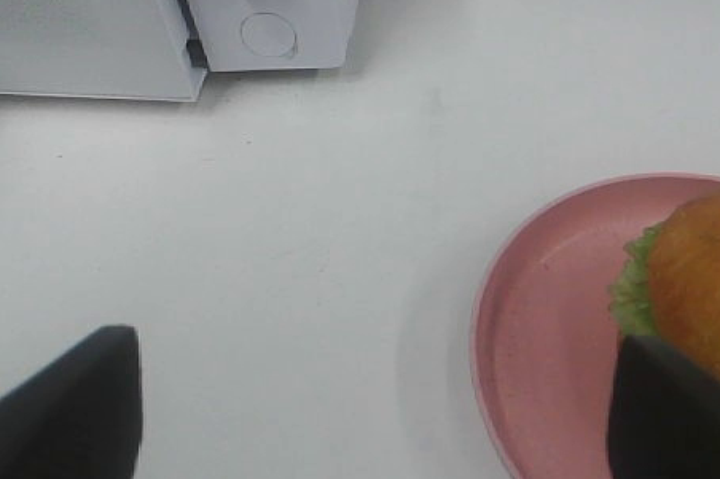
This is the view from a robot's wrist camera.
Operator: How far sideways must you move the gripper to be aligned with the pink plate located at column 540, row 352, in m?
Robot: Something like 0.081 metres right.
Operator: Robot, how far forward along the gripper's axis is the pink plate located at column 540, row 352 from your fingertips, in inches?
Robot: 8.9 inches along the approach axis.
